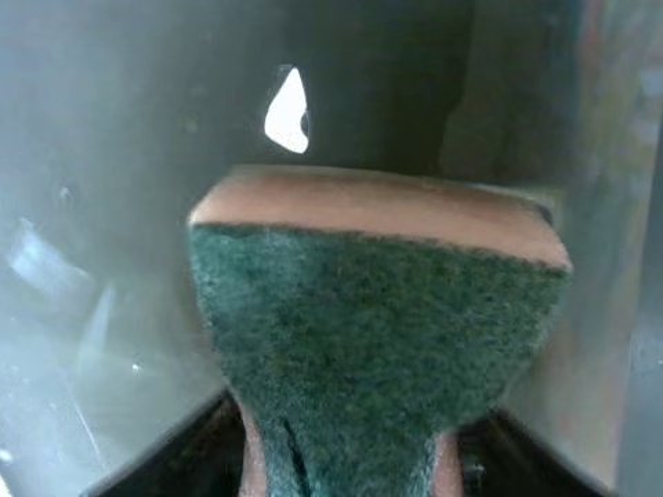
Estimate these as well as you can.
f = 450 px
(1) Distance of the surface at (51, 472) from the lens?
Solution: about 119 mm
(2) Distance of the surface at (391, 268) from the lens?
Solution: about 65 mm
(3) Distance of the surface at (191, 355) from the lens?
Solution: about 100 mm
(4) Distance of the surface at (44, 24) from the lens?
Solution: about 74 mm
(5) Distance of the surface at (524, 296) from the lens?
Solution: about 66 mm
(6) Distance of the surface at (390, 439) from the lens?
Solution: about 75 mm
